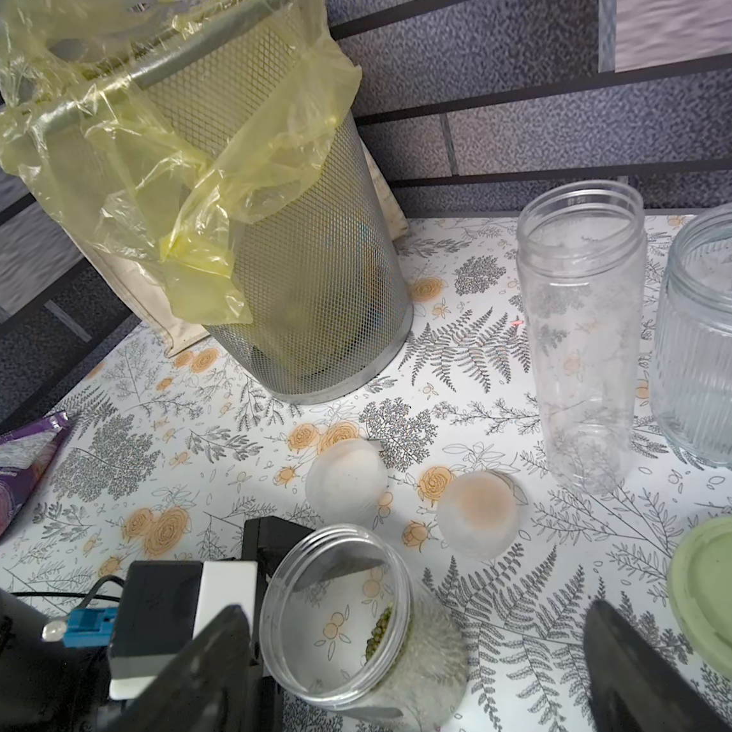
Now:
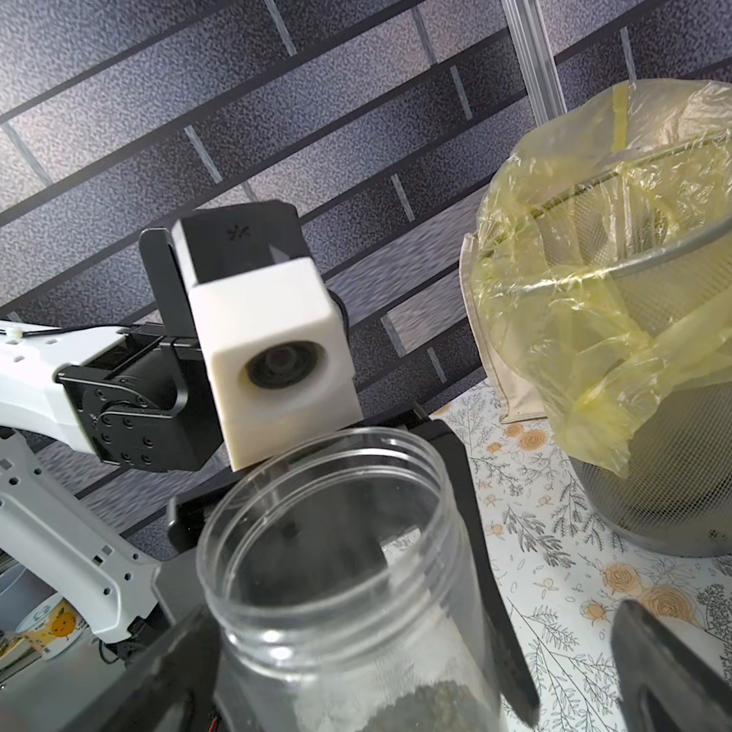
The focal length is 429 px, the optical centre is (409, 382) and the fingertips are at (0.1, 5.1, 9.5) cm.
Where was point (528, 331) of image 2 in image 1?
[92, 188]
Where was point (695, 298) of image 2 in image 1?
[241, 113]
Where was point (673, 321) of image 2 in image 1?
[229, 140]
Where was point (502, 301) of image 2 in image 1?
[26, 146]
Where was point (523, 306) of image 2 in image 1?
[57, 147]
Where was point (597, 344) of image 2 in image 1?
[153, 170]
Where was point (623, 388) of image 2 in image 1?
[197, 216]
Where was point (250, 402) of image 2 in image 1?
out of view
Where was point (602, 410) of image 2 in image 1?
[191, 250]
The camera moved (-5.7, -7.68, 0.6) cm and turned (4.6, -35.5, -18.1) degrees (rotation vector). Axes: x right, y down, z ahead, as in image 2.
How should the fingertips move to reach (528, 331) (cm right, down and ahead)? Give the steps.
In image 1: (92, 188)
Lens distortion: small
Corrected for the turn = (92, 188) rotated by (-4.6, 35.5, 18.1) degrees = (455, 223)
Parallax in y = 223 − 331 = -108 px
Pixels from centre = 223 − 382 = -159 px
Depth = (focal length × move down − pixels from centre × move ahead) ÷ parallax = (429 × (-7.68) − (-159) × 0.6) ÷ (-108) = (-3294.72 − (-95.4)) ÷ (-108) = -3199.32 ÷ (-108) = 29.6 cm
Right of the camera ≈ 8.2 cm
Down from the camera ≈ -3.3 cm
From the fingertips = (right, down, depth) − fingertips = (8.2, -3.3, 29.6) − (0.1, 5.1, 9.5) = (8.1, -8.4, 20.1) cm
Between the fingers? no
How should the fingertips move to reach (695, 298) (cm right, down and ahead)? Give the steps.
In image 1: (241, 113)
Lens distortion: small, but non-square pixels can throw off triangulation
Depth ≈ 24.6 cm
Right of the camera ≈ 16.4 cm
Down from the camera ≈ -4.5 cm
From the fingertips = (right, down, depth) − fingertips = (16.4, -4.5, 24.6) − (0.1, 5.1, 9.5) = (16.3, -9.6, 15.1) cm
Between the fingers? no
